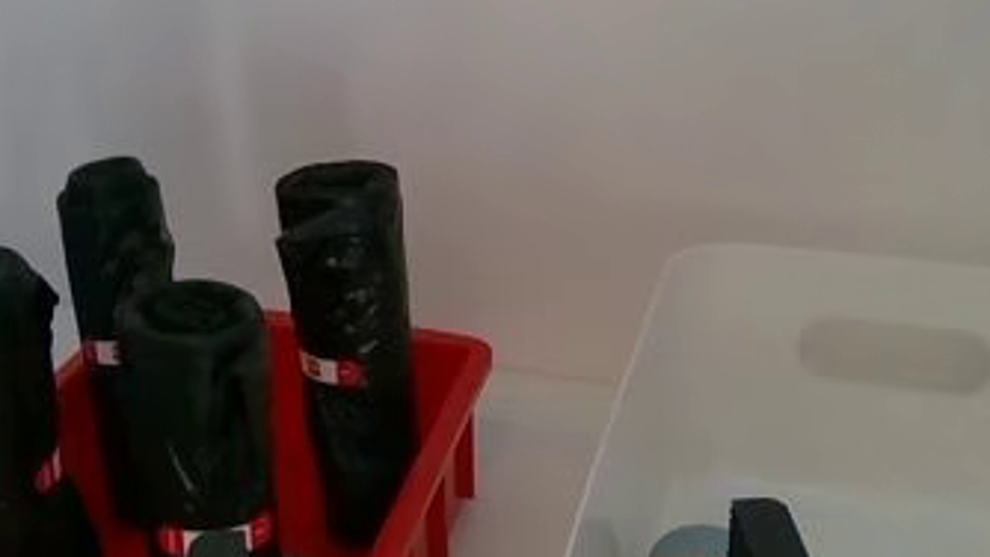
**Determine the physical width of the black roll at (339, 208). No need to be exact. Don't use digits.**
Forty-three millimetres.

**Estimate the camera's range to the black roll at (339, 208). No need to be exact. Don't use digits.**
Four hundred twenty-six millimetres.

